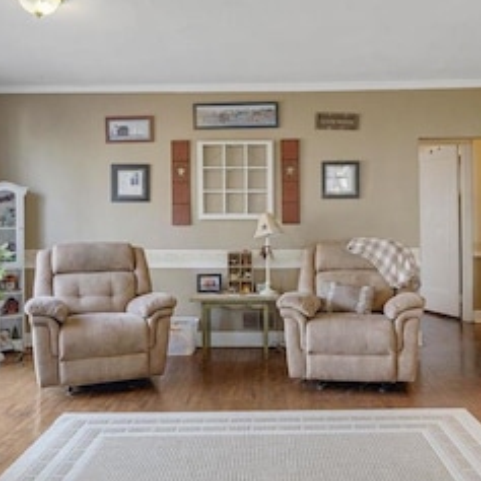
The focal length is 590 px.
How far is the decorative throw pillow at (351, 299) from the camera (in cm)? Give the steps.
Endpoints: (325, 296), (371, 299)
Real size ≈ 35.8 cm
Size in the image = √((371 - 325)² + (299 - 296)²) = 46 px
Distance = focal length · real size / size in the image = 590 · 35.8 / 46 = 459.2 cm
